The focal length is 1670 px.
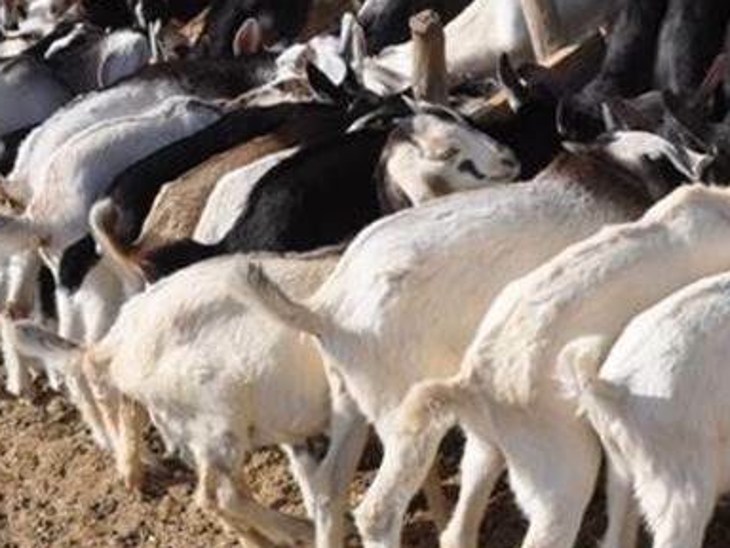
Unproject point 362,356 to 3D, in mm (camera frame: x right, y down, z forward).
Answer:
(-8, 232, 4692)

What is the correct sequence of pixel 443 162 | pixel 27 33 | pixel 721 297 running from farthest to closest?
pixel 27 33 > pixel 443 162 > pixel 721 297

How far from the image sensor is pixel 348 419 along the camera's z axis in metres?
4.96

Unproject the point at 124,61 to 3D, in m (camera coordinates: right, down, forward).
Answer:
(-1.09, -0.96, 7.59)

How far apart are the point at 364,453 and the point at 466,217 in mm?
1169

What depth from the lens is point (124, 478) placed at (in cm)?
538

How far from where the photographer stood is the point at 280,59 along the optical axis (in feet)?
22.8

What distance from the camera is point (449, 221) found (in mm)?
4927

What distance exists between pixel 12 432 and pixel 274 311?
2229 mm

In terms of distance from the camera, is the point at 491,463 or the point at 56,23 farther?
the point at 56,23

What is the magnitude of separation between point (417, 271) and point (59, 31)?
3648 millimetres

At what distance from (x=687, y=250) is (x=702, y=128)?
1110 mm

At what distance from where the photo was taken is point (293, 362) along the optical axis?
16.0 ft

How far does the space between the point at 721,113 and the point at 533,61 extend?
1159 mm

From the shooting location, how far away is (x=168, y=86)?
685 cm

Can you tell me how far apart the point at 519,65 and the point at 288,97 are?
3.73ft

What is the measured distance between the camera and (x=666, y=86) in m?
6.56

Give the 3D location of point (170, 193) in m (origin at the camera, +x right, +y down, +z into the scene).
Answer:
(-0.69, -0.29, 5.92)

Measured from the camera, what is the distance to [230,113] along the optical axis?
6.32 metres

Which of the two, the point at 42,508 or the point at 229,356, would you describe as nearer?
the point at 229,356

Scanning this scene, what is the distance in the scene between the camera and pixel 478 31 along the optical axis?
24.5 feet

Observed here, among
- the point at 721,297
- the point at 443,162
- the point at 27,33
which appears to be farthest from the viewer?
the point at 27,33
